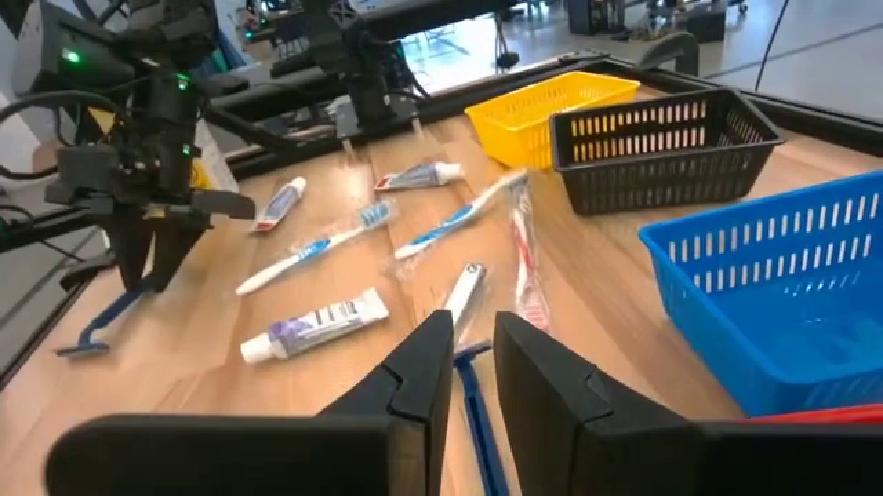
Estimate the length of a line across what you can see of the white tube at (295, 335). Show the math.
True size ≈ 10.0 cm
Edges: (242, 355), (383, 303)
Apparent size = √((383 − 242)² + (355 − 303)²) = 150 px
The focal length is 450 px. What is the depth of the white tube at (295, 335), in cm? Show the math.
Distance = focal length × true size ÷ apparent size = 450 × 10.0 ÷ 150 = 30.0 cm
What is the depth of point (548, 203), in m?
0.404
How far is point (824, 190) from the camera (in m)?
0.234
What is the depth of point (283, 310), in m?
0.361
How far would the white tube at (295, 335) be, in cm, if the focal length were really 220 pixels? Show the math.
Distance = focal length × true size ÷ apparent size = 220 × 10.0 ÷ 150 = 14.7 cm
